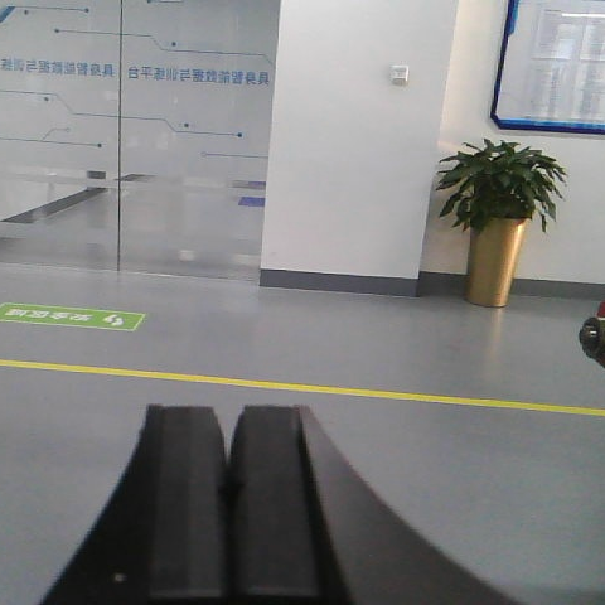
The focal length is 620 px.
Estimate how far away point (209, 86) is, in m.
3.524
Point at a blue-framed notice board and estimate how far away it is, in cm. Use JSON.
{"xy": [565, 57], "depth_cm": 349.0}
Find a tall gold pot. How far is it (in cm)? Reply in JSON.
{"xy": [495, 246], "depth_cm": 349.4}
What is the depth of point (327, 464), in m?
0.100
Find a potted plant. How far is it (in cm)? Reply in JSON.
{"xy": [501, 183], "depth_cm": 330.6}
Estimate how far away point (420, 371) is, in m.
2.582
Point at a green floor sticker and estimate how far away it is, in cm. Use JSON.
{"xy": [10, 311], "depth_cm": 301.6}
